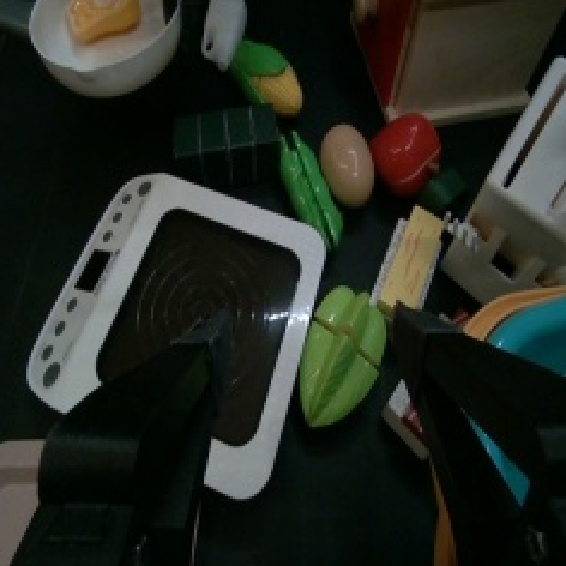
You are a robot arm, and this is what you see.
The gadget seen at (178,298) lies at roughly 278 mm from the camera.
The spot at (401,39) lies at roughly 341 mm from the camera.
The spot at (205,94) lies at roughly 416 mm from the camera.
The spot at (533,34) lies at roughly 350 mm from the camera.
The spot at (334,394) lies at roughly 252 mm from the camera.
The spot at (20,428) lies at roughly 266 mm from the camera.
